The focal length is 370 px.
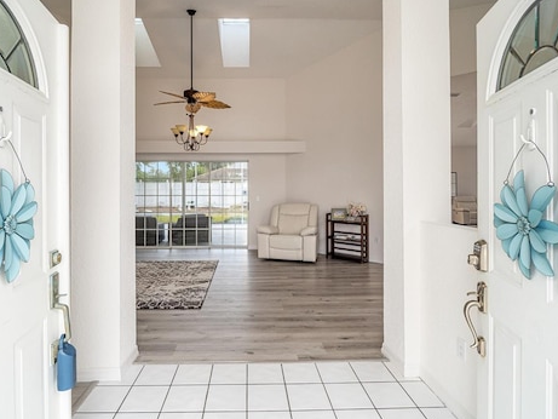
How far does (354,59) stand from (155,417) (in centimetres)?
653

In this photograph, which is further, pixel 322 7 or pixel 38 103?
pixel 322 7

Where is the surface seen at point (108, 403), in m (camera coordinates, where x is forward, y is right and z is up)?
(2.12, -0.99, -1.12)

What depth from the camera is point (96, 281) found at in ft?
7.80

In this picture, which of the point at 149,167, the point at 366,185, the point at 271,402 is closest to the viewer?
the point at 271,402

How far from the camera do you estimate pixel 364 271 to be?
5903 millimetres

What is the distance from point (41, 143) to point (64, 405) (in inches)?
40.0

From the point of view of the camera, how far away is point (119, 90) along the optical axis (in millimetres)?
2368

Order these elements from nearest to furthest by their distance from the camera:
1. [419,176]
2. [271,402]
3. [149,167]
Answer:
1. [271,402]
2. [419,176]
3. [149,167]

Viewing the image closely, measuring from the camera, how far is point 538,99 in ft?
3.94

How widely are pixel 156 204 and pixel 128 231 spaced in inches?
250

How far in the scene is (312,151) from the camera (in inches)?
307

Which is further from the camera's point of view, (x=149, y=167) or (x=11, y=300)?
(x=149, y=167)

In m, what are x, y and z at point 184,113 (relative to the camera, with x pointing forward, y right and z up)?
(8.27, -2.17, 2.20)

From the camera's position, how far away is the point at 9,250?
1018 millimetres

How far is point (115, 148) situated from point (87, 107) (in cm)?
33

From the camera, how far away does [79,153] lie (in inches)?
92.8

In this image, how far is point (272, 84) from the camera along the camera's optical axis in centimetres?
833

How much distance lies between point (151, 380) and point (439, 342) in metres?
1.82

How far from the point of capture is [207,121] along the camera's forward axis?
8.31 meters

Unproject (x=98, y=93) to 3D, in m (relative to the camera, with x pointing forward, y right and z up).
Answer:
(2.35, -1.19, 0.76)

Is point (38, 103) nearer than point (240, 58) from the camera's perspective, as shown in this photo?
Yes

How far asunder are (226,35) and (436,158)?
5.62 metres
